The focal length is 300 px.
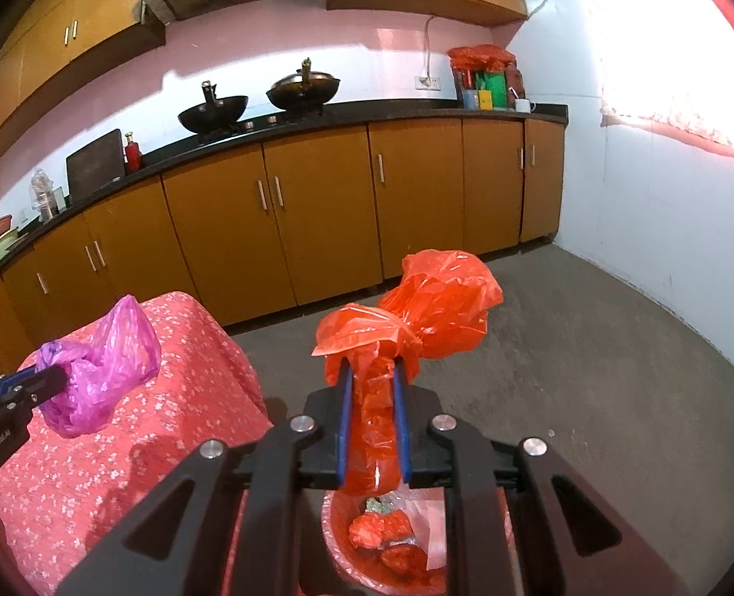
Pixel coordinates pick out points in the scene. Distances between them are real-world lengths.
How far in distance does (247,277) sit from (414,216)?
0.71 meters

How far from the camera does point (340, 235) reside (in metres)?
1.13

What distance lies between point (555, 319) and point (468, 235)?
0.56 meters

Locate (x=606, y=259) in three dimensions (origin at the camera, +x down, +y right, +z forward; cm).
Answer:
(-20.6, 130.6, 123.2)

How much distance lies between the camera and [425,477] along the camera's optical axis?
65 millimetres

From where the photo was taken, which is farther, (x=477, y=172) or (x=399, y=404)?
(x=477, y=172)

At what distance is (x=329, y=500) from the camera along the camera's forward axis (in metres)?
0.37

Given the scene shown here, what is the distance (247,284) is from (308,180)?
46.0 centimetres

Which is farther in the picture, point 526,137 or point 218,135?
point 526,137

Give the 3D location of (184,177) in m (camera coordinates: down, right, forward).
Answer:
(-0.410, -0.628, 0.825)

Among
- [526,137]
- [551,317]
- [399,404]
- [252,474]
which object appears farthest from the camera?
[526,137]

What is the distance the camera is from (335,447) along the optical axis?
0.07m

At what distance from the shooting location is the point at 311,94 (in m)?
0.99

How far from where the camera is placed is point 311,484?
0.07 m

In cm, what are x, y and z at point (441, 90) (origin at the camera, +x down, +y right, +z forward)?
(-125.8, 44.7, 145.1)

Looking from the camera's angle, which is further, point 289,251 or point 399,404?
point 289,251

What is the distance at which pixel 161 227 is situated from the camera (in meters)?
0.87

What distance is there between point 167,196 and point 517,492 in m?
1.14

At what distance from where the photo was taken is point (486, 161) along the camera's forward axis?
1.16m

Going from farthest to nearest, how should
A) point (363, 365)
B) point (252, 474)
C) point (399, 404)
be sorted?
point (363, 365), point (399, 404), point (252, 474)

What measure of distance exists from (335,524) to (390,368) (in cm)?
39.5

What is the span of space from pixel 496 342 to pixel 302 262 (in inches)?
30.93

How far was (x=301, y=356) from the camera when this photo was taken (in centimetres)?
105.7
